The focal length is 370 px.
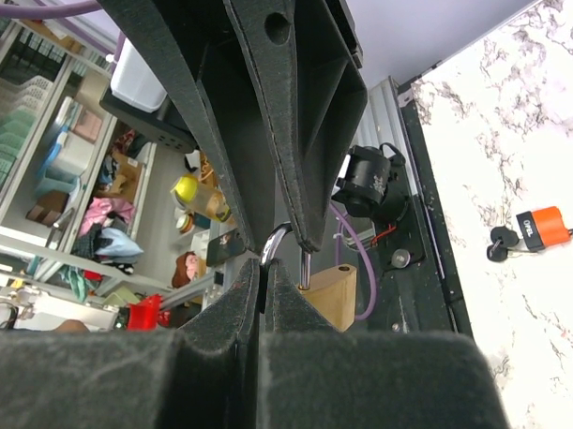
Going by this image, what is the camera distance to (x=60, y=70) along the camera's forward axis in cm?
221.1

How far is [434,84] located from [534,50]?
15.0cm

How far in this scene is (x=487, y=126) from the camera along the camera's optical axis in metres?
0.537

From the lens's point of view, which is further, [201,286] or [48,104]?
[48,104]

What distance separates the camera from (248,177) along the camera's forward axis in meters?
0.155

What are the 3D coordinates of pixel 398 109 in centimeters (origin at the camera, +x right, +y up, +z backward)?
(20.7, 19.6, -68.5)

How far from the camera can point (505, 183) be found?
0.487 metres

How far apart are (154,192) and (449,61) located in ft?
7.649

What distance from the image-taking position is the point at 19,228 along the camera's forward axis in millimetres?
1934

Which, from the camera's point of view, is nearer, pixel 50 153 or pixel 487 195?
pixel 487 195

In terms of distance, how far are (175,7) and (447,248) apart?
1.590ft

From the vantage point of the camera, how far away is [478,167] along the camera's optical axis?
524mm

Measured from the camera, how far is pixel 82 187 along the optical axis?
78.30 inches

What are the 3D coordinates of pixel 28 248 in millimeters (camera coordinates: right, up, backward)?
(-1196, -159, -1680)

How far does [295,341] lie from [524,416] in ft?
1.549

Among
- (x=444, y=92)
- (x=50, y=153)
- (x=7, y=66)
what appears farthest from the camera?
(x=7, y=66)

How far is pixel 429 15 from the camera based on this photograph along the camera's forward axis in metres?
0.616

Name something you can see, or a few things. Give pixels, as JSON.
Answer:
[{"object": "silver shackle", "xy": [274, 243]}]
